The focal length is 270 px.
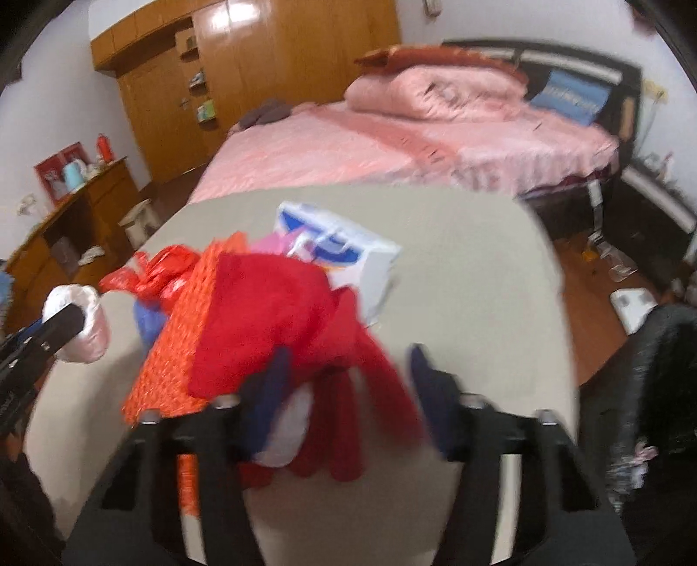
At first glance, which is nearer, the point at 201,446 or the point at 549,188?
the point at 201,446

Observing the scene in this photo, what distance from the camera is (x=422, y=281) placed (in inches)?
8.06

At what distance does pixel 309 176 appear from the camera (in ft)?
1.86

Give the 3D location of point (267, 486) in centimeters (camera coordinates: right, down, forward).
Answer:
(-4.6, 11.2, 11.2)

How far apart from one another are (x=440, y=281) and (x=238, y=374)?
162 mm

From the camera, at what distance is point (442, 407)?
0.08 metres

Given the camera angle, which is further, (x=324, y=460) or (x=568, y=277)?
(x=568, y=277)

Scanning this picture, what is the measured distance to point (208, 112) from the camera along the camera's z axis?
2244 millimetres

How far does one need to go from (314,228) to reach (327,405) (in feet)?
0.36

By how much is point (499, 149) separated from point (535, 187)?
0.776 feet

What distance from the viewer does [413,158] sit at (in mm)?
589

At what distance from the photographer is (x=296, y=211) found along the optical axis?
0.19m

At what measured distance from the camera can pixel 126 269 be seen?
0.15 m

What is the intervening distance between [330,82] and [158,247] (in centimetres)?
303.7

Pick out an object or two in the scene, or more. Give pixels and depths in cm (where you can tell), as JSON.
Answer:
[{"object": "wad", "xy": [87, 322]}, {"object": "floor", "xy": [587, 304]}, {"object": "red cloth", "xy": [270, 314], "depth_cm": 11.3}]

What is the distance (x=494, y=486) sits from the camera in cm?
4.0

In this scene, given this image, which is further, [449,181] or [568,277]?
[568,277]

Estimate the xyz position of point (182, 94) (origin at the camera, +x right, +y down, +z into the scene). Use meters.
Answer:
(-2.085, -2.381, 2.173)
